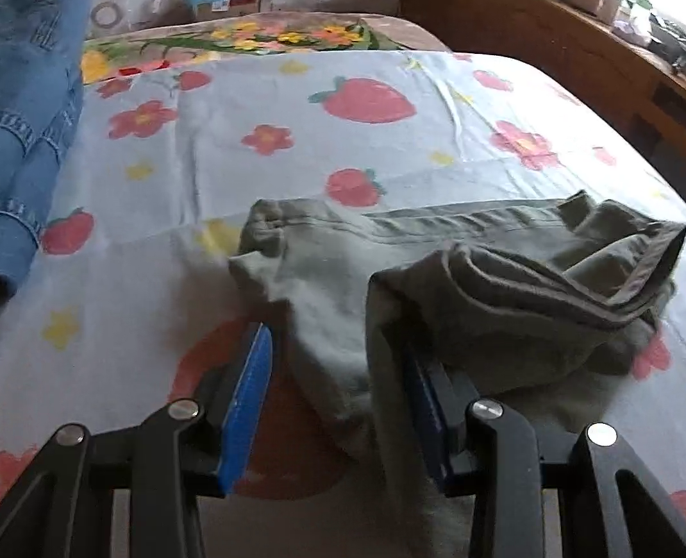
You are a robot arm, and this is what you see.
Question: Which is further off, the spot at <257, 16> or the spot at <564, 217>?
Answer: The spot at <257, 16>

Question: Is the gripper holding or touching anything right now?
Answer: Yes, the greenish-grey garment.

Question: Estimate depth: the spot at <566, 33>. No need to be exact.
Answer: 42 inches

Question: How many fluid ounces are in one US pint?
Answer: 16 US fluid ounces

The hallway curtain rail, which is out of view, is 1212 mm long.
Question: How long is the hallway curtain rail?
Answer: The hallway curtain rail is 1212 mm long.

Question: Which is nearer to us in this shot, the spot at <178, 61> or the strawberry-print sheet at <342, 129>?
Answer: The strawberry-print sheet at <342, 129>

Question: please estimate depth for the spot at <436, 455>
No need to be exact.
Answer: 3 inches

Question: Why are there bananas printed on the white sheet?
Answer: The fruit printed on the sheet is strawberries, not bananas.

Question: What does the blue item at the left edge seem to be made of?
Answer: It looks like it's made of denim.

